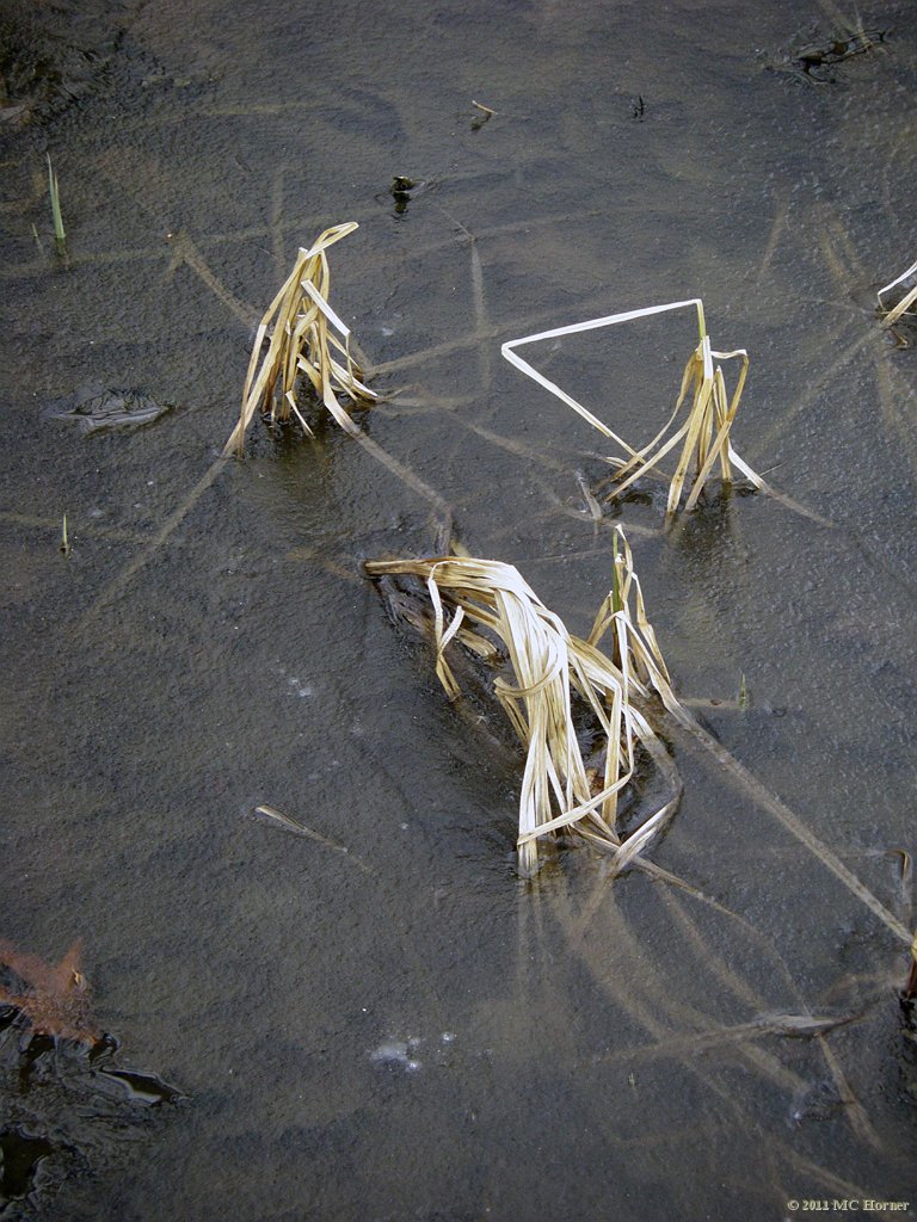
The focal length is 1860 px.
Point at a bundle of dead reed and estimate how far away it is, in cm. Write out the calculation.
Position in the image: (557, 693)
Opposite edges: (473, 559), (647, 843)
Span in the image = √((647 - 473)² + (843 - 559)²) = 333 px
Actual span ≈ 35.0 cm
Distance from the camera = focal length · actual span / span in the image = 1860 · 35.0 / 333 = 195.5 cm
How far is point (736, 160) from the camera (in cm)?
272.7
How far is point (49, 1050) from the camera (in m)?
1.773
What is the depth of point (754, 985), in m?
1.829
